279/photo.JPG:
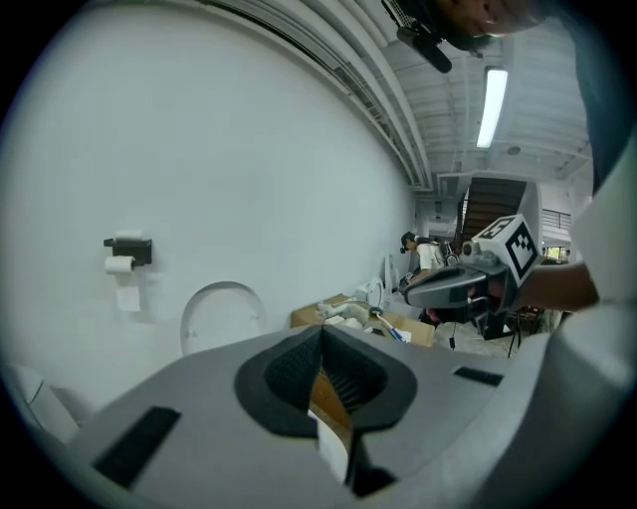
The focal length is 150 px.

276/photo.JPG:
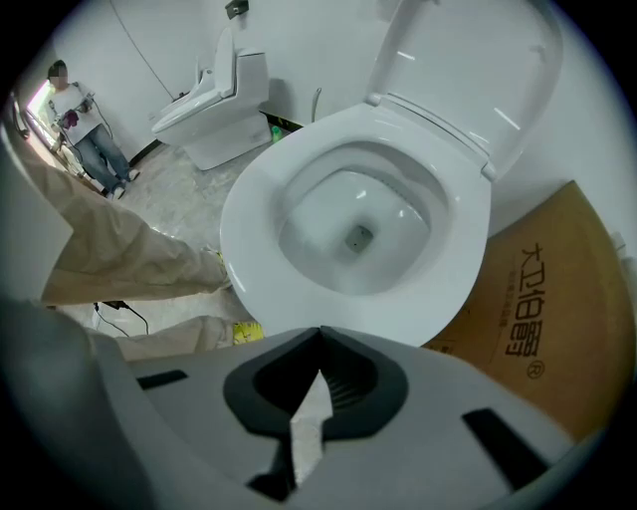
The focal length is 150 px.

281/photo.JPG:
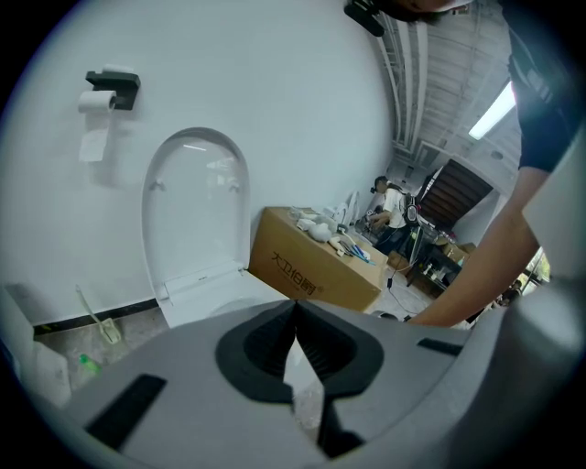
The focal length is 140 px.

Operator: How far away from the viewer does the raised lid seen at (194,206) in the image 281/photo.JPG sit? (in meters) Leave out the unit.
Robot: 0.37
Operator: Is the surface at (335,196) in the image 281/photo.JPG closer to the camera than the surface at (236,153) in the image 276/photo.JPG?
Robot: no
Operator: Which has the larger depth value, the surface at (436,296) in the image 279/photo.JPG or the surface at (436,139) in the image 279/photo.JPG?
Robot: surface at (436,139) in the image 279/photo.JPG
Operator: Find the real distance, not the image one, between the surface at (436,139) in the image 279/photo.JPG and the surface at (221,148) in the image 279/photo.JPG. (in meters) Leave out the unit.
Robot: 2.78
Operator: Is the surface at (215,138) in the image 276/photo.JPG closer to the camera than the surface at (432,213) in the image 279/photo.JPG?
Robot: yes
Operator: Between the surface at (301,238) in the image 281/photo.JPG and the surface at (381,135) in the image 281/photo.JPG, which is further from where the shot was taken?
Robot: surface at (381,135) in the image 281/photo.JPG
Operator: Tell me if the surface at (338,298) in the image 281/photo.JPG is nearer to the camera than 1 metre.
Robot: yes
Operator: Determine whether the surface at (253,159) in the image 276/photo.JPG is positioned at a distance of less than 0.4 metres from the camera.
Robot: no
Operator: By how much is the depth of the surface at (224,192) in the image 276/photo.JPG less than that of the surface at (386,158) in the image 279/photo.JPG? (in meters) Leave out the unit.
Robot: 1.07
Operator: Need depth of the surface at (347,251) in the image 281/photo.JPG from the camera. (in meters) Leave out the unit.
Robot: 0.72
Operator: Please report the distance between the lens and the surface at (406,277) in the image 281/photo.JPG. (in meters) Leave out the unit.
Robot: 2.28
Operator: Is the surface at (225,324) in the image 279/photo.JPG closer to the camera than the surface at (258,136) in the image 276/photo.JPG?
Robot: yes
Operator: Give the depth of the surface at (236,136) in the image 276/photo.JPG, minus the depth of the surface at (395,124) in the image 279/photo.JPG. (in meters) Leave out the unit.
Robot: -0.49
